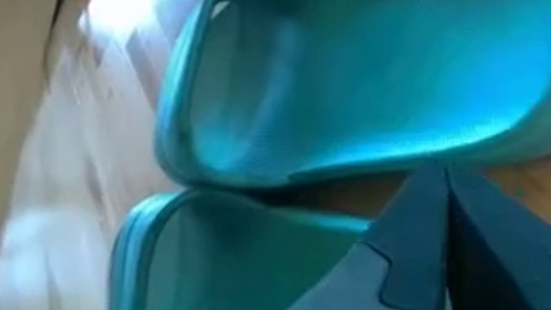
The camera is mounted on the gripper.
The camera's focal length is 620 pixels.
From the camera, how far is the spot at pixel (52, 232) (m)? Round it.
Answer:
0.58
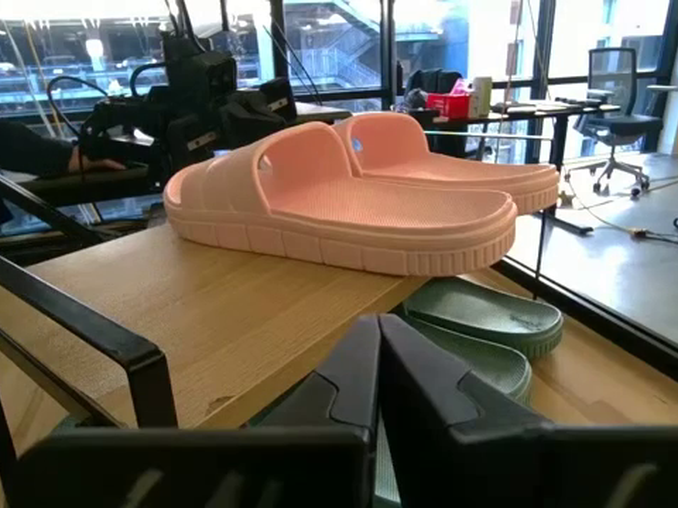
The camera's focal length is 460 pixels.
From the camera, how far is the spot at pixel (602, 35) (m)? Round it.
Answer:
3.63
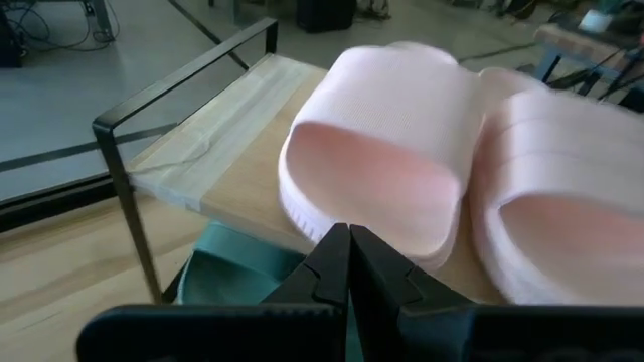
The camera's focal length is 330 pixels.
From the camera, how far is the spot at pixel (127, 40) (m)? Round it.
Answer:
2.93
